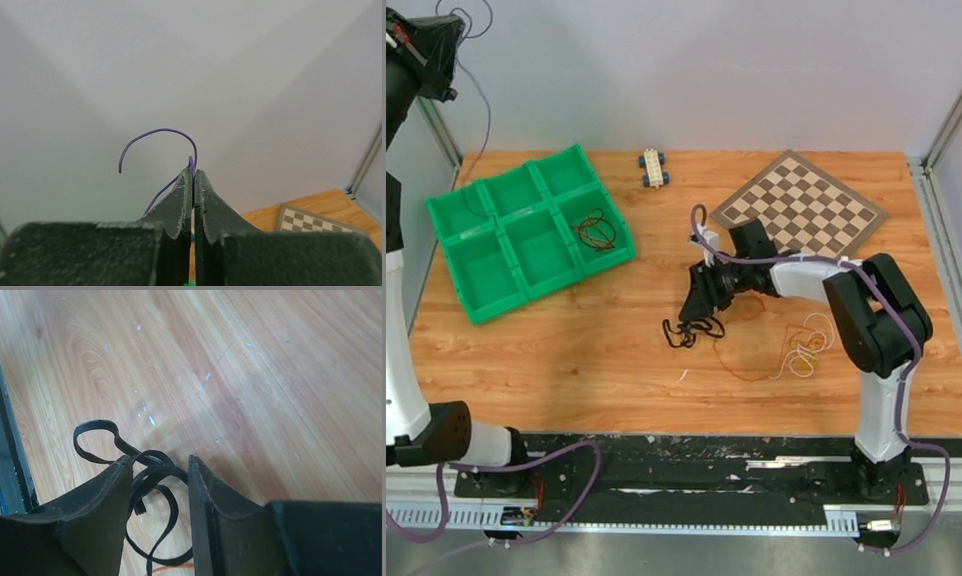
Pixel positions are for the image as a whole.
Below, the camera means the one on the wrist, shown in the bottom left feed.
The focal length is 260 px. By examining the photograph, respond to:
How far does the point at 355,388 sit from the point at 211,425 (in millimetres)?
74

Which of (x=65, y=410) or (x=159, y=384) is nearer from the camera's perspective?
(x=159, y=384)

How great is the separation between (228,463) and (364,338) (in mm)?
87

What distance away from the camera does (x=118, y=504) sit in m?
0.11

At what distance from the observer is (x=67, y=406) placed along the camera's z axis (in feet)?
0.81

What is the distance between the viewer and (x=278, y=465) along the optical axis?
13.8cm

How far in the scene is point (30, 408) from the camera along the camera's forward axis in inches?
11.57

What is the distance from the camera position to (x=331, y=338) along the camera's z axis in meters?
0.12

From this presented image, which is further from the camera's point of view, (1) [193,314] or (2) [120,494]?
(1) [193,314]

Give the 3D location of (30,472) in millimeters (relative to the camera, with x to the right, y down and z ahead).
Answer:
(-204, 50, 307)

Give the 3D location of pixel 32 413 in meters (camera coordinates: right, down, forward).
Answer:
(-0.190, -0.023, 0.290)

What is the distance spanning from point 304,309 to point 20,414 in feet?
1.09

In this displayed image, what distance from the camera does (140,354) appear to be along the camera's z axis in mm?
188

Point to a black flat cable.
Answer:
(147, 469)

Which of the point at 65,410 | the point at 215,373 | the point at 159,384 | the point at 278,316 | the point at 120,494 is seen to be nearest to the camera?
the point at 120,494

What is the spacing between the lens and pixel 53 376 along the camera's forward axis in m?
0.26

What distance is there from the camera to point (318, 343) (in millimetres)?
125

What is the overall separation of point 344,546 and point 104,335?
222 mm
